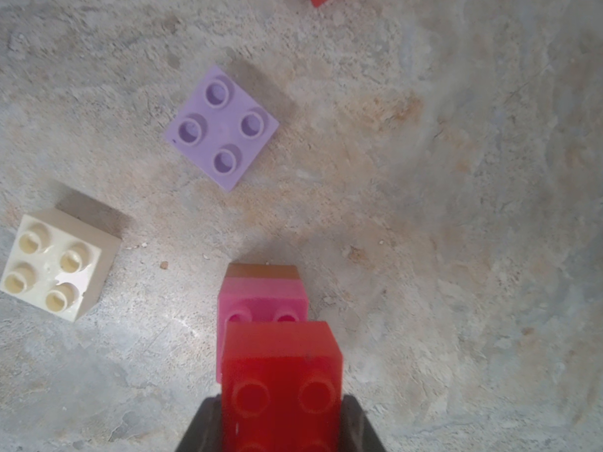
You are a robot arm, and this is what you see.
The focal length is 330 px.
* **Distance (the red oblong brick located at (281, 400), the lilac square brick located at (222, 126)):** 3.5 inches
* **the lilac square brick located at (222, 126) est. width:** 1.2 inches
* **spatial distance the pink brick located at (260, 301) to the orange-brown brick located at (262, 272):** 0.9 inches
